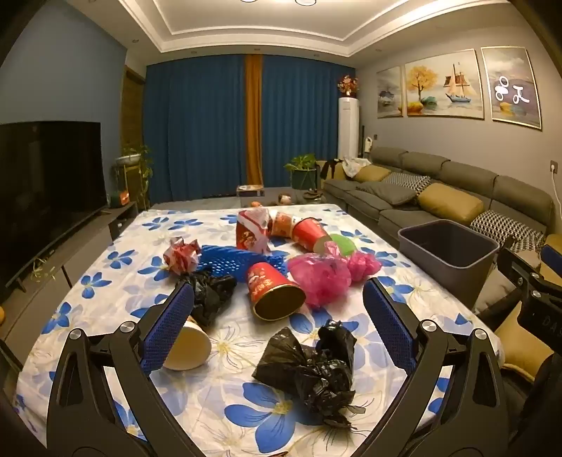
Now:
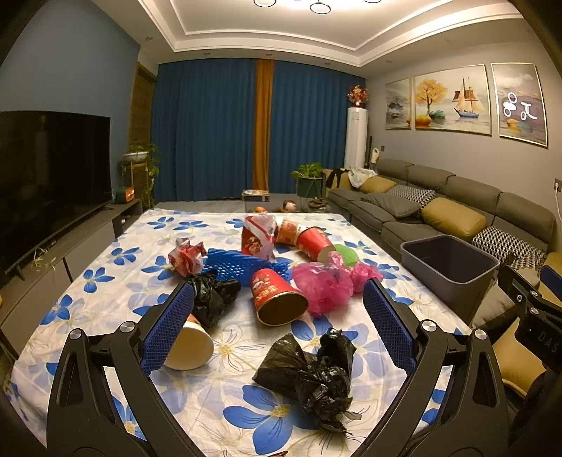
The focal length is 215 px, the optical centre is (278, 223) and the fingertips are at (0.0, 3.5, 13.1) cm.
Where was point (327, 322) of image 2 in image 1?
[326, 314]
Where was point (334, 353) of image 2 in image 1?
[334, 346]
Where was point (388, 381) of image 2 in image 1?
[392, 372]
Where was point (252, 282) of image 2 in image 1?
[248, 277]
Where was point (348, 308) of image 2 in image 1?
[347, 298]
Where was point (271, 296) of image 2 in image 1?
[267, 290]
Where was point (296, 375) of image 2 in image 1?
[295, 370]
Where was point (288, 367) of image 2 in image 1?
[287, 362]
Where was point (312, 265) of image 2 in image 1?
[308, 256]
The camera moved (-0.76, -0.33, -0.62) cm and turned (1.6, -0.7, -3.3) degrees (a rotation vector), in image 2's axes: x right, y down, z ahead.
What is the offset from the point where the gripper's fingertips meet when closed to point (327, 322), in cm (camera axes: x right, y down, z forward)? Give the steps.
Match in image 1: (326, 314)
Lens distortion: small
Without the rotation = (326, 314) rotated by (-1.6, 0.7, 3.3) degrees = (324, 324)
Parallax in x = 324 - 327 = -3 px, too small to triangulate
Estimated depth: about 30.8 cm
Right of the camera: about 7.7 cm
Down from the camera: about 15.7 cm
From the fingertips = (right, down, depth) - fingertips = (7.7, 15.7, 30.8) - (0.0, 3.5, 13.1) = (7.7, 12.2, 17.7) cm
Between the fingers? no
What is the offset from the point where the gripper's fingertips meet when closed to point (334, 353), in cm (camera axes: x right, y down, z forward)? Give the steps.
Match in image 1: (334, 346)
Lens distortion: too large to triangulate
Estimated depth: about 20.9 cm
Right of the camera: about 6.5 cm
Down from the camera: about 15.0 cm
From the fingertips = (right, down, depth) - fingertips = (6.5, 15.0, 20.9) - (0.0, 3.5, 13.1) = (6.5, 11.5, 7.8) cm
Between the fingers? no
